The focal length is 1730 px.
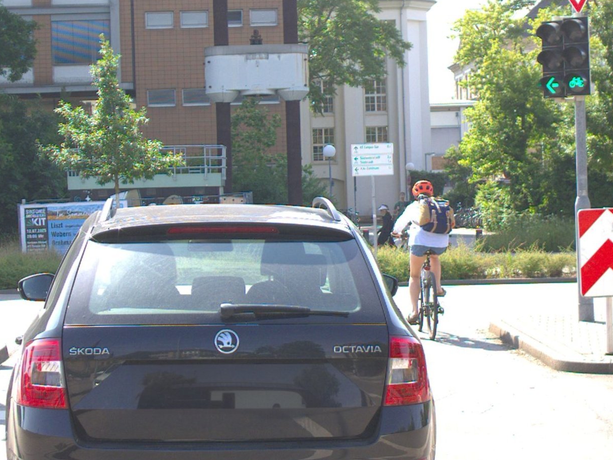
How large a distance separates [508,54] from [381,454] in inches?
2838

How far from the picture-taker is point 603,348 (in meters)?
15.5

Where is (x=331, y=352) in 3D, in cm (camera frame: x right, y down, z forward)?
(9, 45, 634)

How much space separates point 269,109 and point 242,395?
63245 millimetres

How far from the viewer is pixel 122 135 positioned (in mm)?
42374

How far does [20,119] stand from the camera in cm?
6286

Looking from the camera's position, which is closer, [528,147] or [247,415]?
[247,415]

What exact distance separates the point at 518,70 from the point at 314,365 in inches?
2840

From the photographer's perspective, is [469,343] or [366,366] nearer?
[366,366]

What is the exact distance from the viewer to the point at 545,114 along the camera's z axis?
3122 inches

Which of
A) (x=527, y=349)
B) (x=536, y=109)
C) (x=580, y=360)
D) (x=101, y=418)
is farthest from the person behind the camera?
(x=536, y=109)

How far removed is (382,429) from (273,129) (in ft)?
206

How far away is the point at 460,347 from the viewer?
56.2ft

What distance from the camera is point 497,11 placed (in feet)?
261

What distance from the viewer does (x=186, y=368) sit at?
240 inches

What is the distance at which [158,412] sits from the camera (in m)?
6.01

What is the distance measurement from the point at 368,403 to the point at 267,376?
1.24ft

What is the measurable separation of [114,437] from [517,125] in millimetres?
74501

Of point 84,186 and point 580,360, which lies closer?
point 580,360

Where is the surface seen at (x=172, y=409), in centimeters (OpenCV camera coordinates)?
(-48, 64, 624)

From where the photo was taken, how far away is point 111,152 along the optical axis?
43176 mm

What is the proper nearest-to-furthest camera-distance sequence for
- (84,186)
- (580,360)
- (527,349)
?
1. (580,360)
2. (527,349)
3. (84,186)

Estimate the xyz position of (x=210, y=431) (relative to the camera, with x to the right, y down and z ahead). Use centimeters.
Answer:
(-34, 71, 612)
